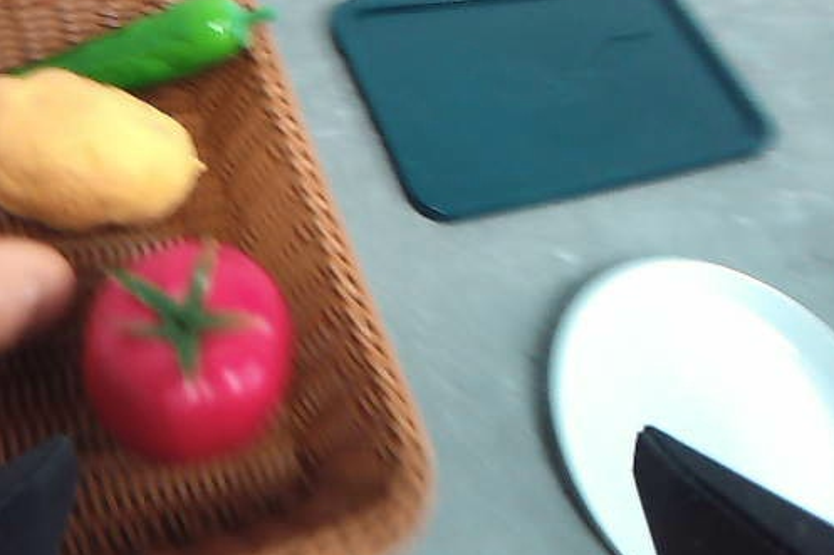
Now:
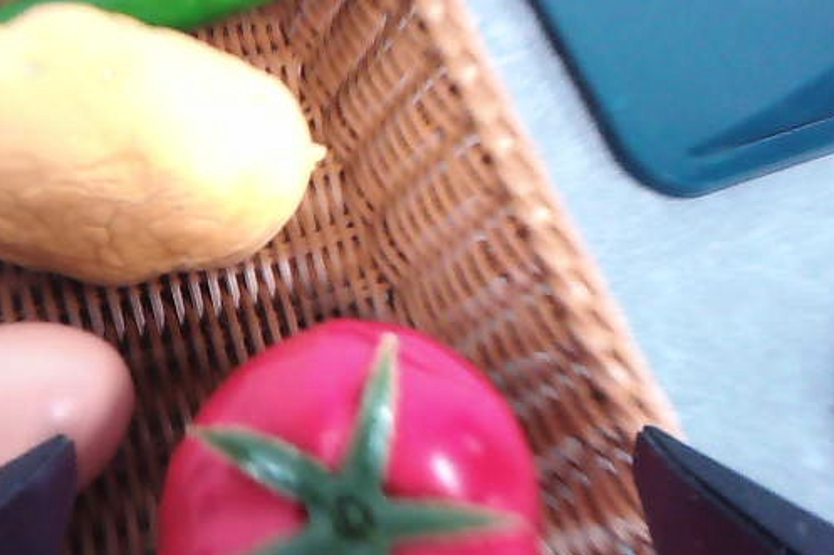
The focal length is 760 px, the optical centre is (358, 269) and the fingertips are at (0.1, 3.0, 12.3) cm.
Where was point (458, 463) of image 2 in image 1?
[243, 306]
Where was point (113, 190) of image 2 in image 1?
[76, 166]
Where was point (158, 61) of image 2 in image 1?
[108, 101]
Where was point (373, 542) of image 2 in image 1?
[192, 333]
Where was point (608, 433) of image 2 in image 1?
[342, 318]
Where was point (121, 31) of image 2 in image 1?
[90, 85]
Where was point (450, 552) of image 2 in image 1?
[231, 341]
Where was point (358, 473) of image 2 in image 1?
[188, 302]
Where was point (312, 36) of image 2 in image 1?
[213, 106]
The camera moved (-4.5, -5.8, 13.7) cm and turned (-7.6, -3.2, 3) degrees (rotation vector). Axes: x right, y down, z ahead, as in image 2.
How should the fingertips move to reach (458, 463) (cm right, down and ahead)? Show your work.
Match in image 1: (243, 306)
Lens distortion: small
Corrected for the turn = (243, 306) rotated by (7.6, 3.2, -3) degrees = (285, 210)
Parallax in y = 210 − 463 = -253 px
Pixels from centre = 210 − 269 = -59 px
Depth = (focal length × move down − pixels from centre × move ahead) ÷ parallax = (760 × (-5.8) − (-59) × 13.7) ÷ (-253) = (-4408 − (-808.3)) ÷ (-253) = -3599.7 ÷ (-253) = 14.2 cm
Right of the camera = (x − centre x) × depth ÷ focal length = (458 − 358) × 14.2 ÷ 760 = 1.9 cm
Down from the camera = (y − centre y) × depth ÷ focal length = (463 − 269) × 14.2 ÷ 760 = 3.6 cm
Offset = (right, down, depth) − fingertips = (1.9, 3.6, 14.2) − (0.1, 3.0, 12.3) = (1.8, 0.6, 1.9) cm
Between the fingers? no
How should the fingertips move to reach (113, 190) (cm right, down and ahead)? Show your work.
Match in image 1: (76, 166)
Lens distortion: small
Corrected for the turn = (76, 166) rotated by (7.6, 3.2, -3) degrees = (109, 78)
Parallax in y = 78 − 190 = -112 px
Pixels from centre = 78 − 269 = -191 px
Depth = (focal length × move down − pixels from centre × move ahead) ÷ parallax = (760 × (-5.8) − (-191) × 13.7) ÷ (-112) = (-4408 − (-2616.7)) ÷ (-112) = -1791.3 ÷ (-112) = 16.0 cm
Right of the camera = (x − centre x) × depth ÷ focal length = (113 − 358) × 16.0 ÷ 760 = -5.2 cm
Down from the camera = (y − centre y) × depth ÷ focal length = (190 − 269) × 16.0 ÷ 760 = -1.7 cm
Offset = (right, down, depth) − fingertips = (-5.2, -1.7, 16.0) − (0.1, 3.0, 12.3) = (-5.3, -4.7, 3.7) cm
Between the fingers? no
